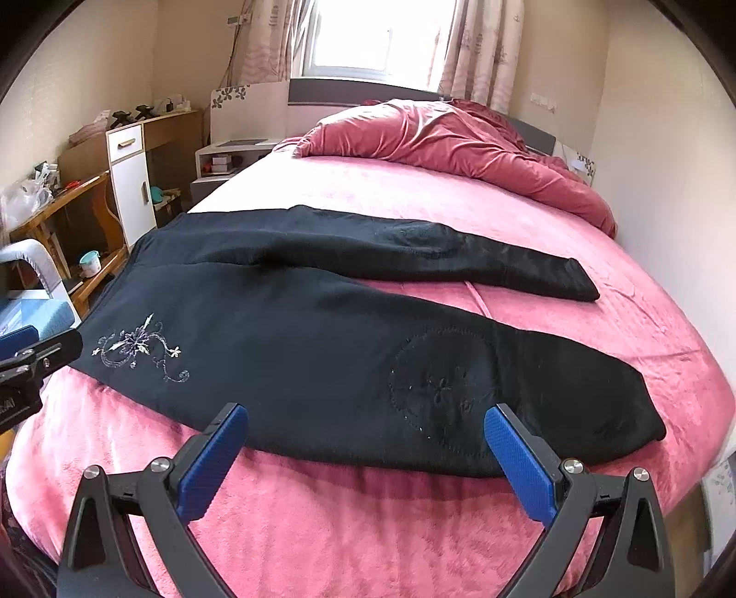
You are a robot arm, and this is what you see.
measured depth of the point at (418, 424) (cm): 22
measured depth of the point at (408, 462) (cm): 20
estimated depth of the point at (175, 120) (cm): 121
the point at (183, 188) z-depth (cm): 157
